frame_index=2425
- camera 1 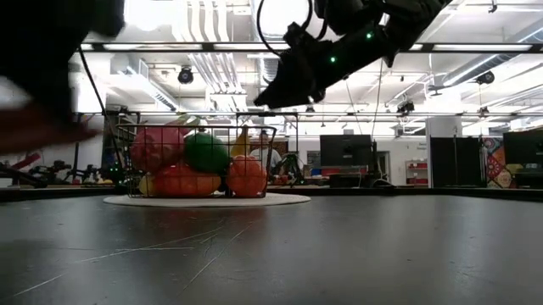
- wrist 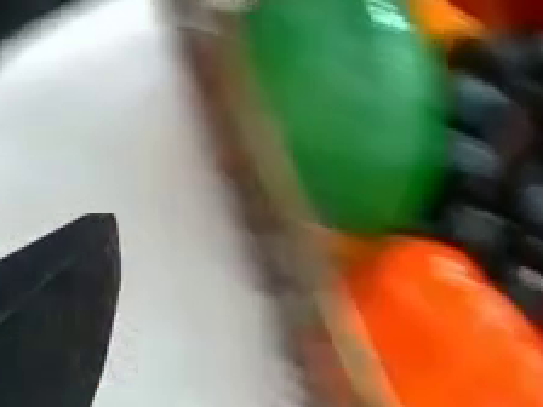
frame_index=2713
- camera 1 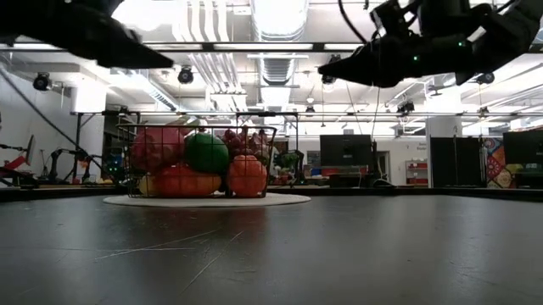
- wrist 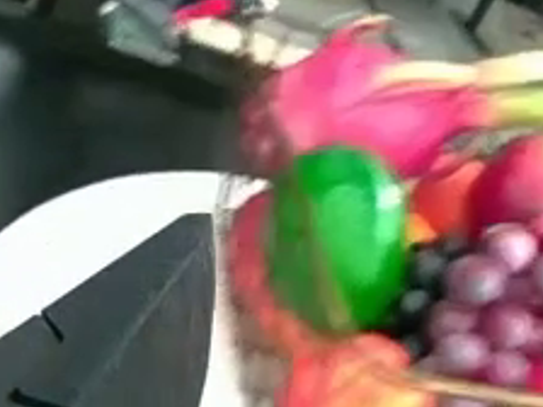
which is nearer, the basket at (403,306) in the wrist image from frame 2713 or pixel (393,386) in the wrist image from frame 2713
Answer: The nearer one is pixel (393,386) in the wrist image from frame 2713.
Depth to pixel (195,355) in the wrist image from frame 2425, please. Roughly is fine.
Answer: I'd say 27 cm.
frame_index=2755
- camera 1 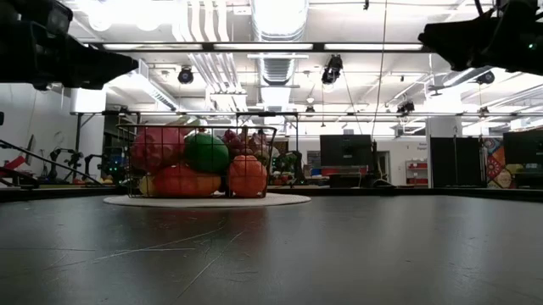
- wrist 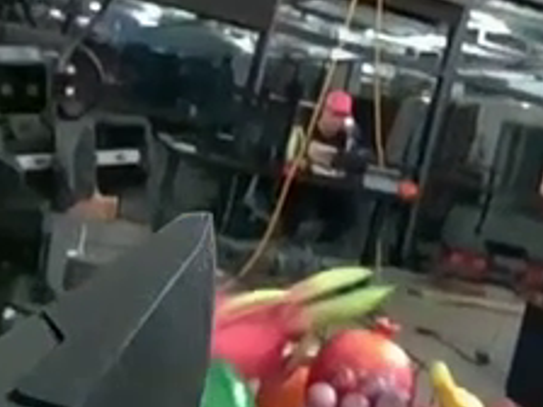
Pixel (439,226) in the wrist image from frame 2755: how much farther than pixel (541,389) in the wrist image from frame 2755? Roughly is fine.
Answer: Something like 167 cm.
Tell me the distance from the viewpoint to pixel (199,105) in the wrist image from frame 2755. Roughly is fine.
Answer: The camera is 455 cm from pixel (199,105) in the wrist image from frame 2755.
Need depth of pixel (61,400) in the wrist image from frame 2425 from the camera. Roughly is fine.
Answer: Roughly 9 cm.
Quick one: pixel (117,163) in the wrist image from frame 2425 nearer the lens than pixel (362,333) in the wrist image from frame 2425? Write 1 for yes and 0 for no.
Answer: 0
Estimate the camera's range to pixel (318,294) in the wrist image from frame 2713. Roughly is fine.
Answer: Approximately 32 cm.
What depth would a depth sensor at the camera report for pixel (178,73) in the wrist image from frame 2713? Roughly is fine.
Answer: Maybe 61 cm.
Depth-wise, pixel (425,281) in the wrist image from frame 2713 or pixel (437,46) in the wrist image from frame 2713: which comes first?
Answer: Pixel (425,281) in the wrist image from frame 2713.
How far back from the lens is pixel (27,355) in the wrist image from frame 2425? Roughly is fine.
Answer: Maybe 8 cm.
